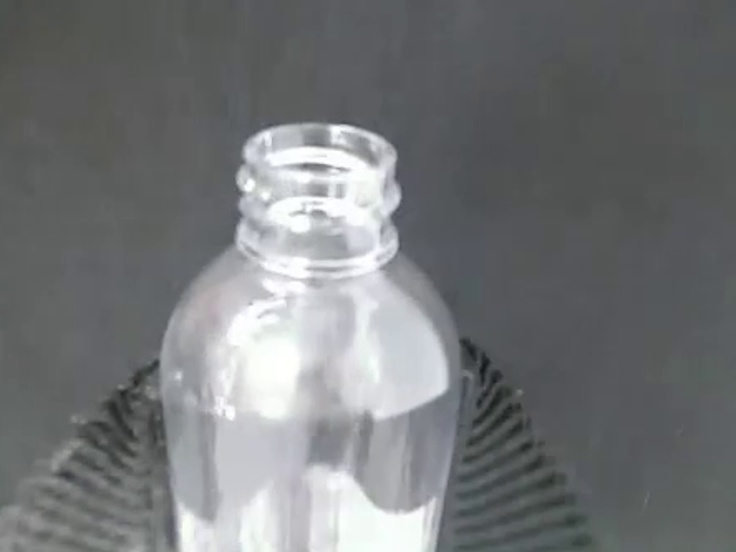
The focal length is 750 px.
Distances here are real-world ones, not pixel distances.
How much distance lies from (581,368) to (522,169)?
7.0 centimetres

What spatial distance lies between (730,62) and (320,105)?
135 mm

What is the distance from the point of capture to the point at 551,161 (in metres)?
0.24

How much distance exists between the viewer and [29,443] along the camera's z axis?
8.76 inches

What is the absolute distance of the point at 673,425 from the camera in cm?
26.7

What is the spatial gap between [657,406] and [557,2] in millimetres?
139

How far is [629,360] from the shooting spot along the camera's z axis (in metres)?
0.26

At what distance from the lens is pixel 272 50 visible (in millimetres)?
215

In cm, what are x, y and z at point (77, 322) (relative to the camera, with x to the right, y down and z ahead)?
(-8.5, 1.4, 21.8)

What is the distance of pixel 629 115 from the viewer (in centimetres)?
24.4

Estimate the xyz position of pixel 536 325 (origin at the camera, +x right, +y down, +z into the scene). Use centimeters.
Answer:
(5.5, 1.6, 25.0)

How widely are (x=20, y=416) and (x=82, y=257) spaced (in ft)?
0.17

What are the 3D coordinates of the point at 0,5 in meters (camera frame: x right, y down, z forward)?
(-0.097, -0.072, 0.197)

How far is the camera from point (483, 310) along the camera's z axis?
0.806ft

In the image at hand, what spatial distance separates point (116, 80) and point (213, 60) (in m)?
0.03

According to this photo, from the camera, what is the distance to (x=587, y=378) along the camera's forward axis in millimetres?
257

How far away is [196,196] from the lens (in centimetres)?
21.8

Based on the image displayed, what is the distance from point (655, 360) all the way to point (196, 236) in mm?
159
